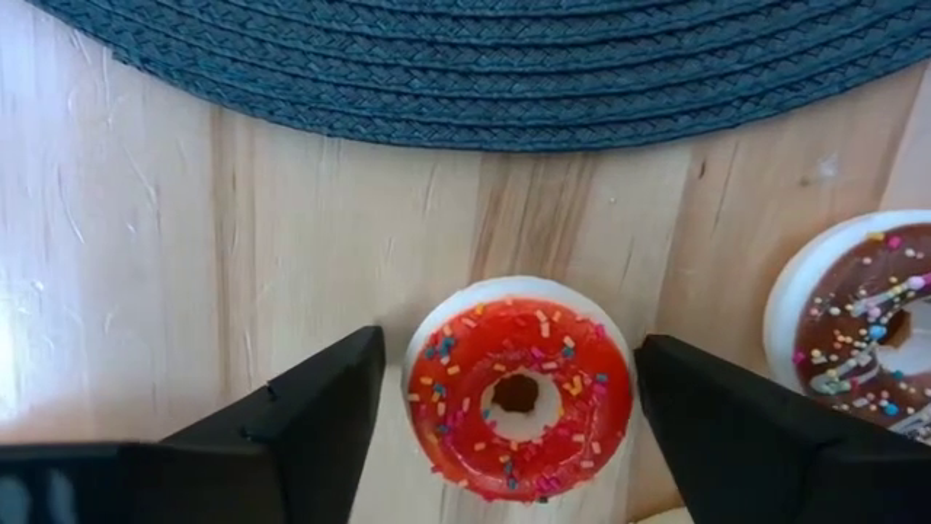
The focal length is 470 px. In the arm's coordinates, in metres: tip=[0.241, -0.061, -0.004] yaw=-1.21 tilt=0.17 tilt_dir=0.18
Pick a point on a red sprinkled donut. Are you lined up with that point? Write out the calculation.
Red sprinkled donut: at (518, 383)
Going straight down, the gripper lands at: (512, 348)
Gap right in the picture ≈ 0.000 m
Gap up in the picture ≈ -0.004 m
Picture right, in the arm's axes = (cos(yaw), sin(yaw)) = (cos(-1.21), sin(-1.21)) = (0.353, -0.936)
Picture up, in the arm's axes = (-sin(yaw), cos(yaw)) = (0.936, 0.353)
Move = gap right * picture right + gap up * picture up = 0.000 * (0.353, -0.936) + (-0.004) * (0.936, 0.353) = (-0.004, -0.001) m
Target = tip + move = (0.241, -0.061) + (-0.004, -0.001) = (0.237, -0.062) m
Distance to move = sqrt((-0.004)^2 + (-0.001)^2) = 0.004 m
Lined up (within 0.02 m)? 0.004 < 0.02, so yes
